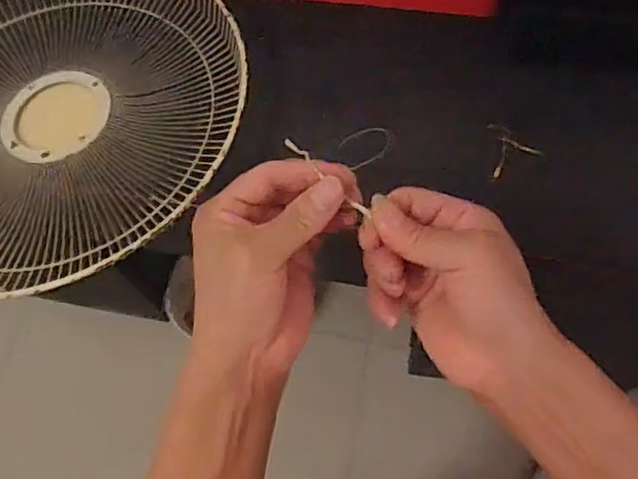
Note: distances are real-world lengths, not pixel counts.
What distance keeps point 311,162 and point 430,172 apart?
0.395 metres

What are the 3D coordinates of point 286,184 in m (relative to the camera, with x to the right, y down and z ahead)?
(-0.016, -0.029, 0.290)

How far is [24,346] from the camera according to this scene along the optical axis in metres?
1.434

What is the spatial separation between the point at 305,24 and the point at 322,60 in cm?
5.1

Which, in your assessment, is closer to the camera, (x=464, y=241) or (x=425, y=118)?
(x=464, y=241)

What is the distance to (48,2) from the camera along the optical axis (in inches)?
28.50

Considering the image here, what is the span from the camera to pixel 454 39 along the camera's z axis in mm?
627

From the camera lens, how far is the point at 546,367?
275mm

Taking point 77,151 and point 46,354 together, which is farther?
point 46,354

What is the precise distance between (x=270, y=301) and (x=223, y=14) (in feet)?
1.571

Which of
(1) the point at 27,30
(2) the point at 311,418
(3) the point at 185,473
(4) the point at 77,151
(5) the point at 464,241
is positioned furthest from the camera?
(2) the point at 311,418

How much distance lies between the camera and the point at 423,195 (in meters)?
0.299

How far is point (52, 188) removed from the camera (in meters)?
0.635

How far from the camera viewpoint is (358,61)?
655 mm

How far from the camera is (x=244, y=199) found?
29.3 centimetres

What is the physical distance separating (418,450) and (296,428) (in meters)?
0.260

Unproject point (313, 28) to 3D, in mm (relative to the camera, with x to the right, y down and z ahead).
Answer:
(-6, -253, 666)

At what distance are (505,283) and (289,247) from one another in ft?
0.328

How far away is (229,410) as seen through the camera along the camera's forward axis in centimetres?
29.3

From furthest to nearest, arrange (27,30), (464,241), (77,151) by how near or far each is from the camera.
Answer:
(27,30) → (77,151) → (464,241)

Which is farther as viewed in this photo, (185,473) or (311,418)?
(311,418)

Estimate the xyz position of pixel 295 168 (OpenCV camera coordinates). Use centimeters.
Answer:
(-1.1, -3.6, 28.7)

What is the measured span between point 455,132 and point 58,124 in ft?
1.452
